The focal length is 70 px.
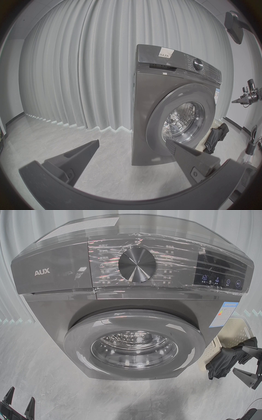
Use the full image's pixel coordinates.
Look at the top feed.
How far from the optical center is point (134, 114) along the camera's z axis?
33.5 cm

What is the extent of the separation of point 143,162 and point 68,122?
1221 millimetres

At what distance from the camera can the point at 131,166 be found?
1.669 feet

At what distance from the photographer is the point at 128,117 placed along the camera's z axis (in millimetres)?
909

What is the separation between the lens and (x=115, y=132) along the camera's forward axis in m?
0.939

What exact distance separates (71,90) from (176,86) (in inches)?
43.43

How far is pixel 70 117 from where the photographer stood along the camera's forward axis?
0.911m

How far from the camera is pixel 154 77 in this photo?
269 millimetres

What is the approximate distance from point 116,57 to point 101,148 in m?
1.026

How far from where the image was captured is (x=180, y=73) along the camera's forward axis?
0.832 ft

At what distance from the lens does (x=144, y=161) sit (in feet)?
1.542

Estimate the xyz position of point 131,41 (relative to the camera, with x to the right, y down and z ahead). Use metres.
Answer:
(0.003, -0.685, 0.602)

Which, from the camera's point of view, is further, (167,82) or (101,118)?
(101,118)

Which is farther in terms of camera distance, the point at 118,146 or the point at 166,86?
the point at 118,146

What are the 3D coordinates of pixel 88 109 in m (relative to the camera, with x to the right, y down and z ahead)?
(-0.570, 0.066, 0.860)

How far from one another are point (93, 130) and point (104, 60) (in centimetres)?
95.2

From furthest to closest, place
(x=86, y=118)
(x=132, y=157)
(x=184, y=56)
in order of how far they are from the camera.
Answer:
(x=86, y=118)
(x=132, y=157)
(x=184, y=56)
